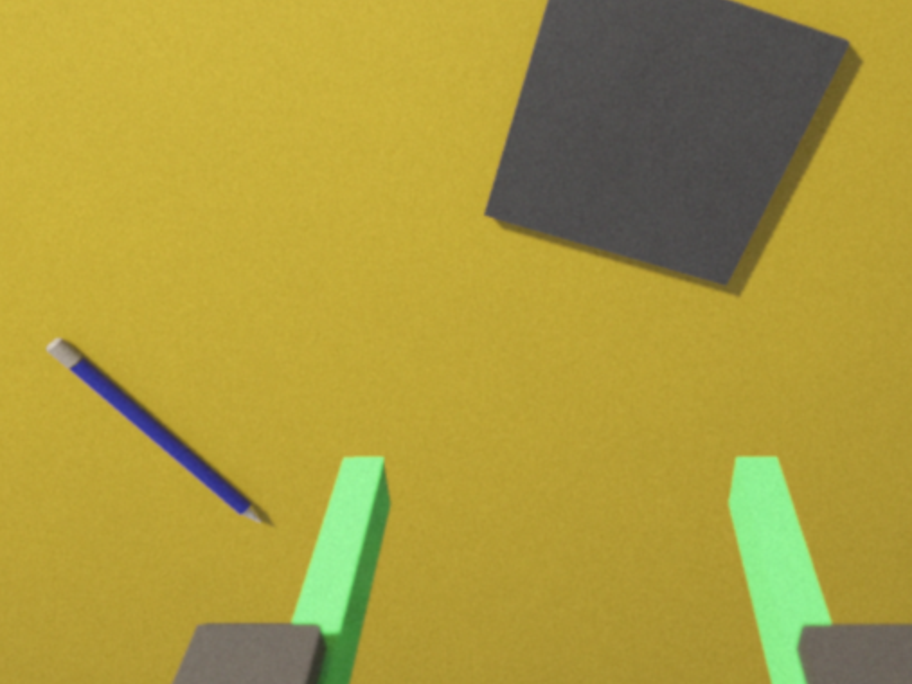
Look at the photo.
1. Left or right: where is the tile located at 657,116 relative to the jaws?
Right.
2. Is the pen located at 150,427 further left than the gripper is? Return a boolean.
True
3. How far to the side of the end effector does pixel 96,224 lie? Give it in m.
Left by 0.187 m.
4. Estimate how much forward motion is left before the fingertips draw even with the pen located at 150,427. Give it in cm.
Around 17.1 cm.
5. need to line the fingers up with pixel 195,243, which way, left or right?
Left.
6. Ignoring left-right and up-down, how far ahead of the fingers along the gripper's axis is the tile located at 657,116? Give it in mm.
Around 170 mm.
